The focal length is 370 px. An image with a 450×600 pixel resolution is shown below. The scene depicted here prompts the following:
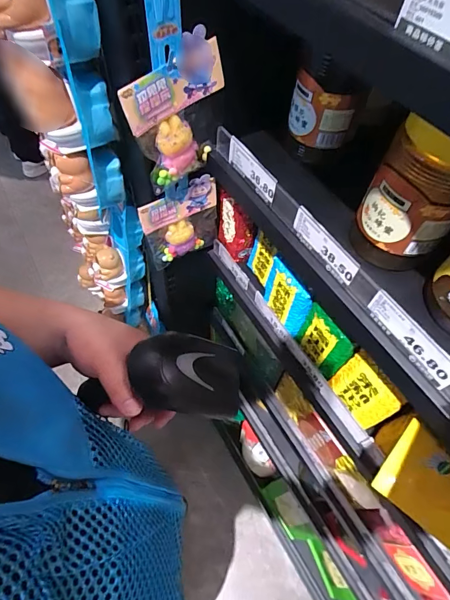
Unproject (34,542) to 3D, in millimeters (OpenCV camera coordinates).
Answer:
(-116, 146, 232)

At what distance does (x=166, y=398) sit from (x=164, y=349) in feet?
0.135

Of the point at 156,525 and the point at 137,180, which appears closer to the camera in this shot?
the point at 156,525

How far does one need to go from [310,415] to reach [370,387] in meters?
0.219

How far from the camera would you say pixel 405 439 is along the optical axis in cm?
40.7

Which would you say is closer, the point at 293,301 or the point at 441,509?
the point at 441,509

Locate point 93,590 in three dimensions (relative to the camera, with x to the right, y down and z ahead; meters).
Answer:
(-0.093, 0.202, 0.272)

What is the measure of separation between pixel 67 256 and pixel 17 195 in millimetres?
428

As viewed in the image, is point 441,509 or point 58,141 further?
point 58,141

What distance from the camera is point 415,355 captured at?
34.7cm

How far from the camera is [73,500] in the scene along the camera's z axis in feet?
0.929

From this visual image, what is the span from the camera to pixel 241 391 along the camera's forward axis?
40.20 inches

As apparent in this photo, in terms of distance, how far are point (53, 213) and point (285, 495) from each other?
159.2cm

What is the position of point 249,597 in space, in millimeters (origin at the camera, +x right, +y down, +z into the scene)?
(70, 870, 1156)

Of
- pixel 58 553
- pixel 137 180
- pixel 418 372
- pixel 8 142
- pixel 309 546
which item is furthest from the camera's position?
pixel 8 142

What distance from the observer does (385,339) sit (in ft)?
1.193

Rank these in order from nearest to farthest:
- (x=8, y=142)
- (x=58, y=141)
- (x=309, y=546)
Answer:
(x=58, y=141) → (x=309, y=546) → (x=8, y=142)

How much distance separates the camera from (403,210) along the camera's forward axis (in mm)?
331

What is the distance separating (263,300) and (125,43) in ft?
1.278

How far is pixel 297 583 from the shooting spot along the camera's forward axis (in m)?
1.160

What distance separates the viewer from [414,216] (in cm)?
32.9

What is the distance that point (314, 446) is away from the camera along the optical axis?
710mm

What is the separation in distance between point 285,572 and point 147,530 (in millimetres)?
1053
